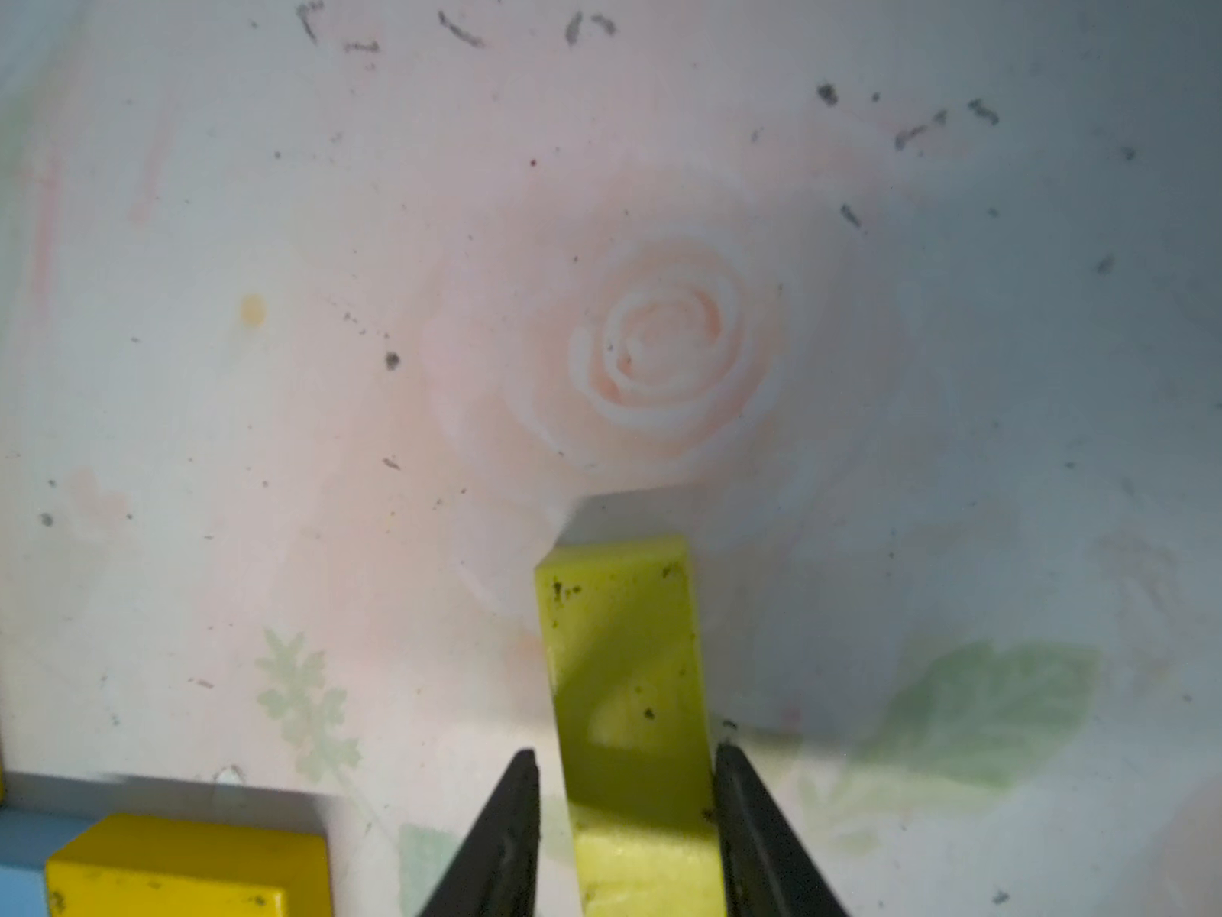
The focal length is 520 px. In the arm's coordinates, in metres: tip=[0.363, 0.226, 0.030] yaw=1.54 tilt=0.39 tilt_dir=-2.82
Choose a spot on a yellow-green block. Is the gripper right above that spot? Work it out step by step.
Yellow-green block: pixel (621, 636)
Where the gripper would land: (612, 763)
Error right in the image ≈ 0.002 m
Error up in the image ≈ 0.025 m
Image right, in the arm's axes = (cos(yaw), sin(yaw)) = (cos(1.54), sin(1.54)) = (0.031, 1.000)
Image up, in the arm's axes = (-sin(yaw), cos(yaw)) = (-1.000, 0.031)
Move = error right · image right + error up · image up = 0.002 · (0.031, 1.000) + 0.025 · (-1.000, 0.031) = (-0.025, 0.003) m
Goal = tip + move = (0.363, 0.226) + (-0.025, 0.003) = (0.338, 0.229) m
Length of the move = √((-0.025)² + 0.003²) = 0.025 m
Lined up (within 0.02 m)? 0.025 ≥ 0.02, so no
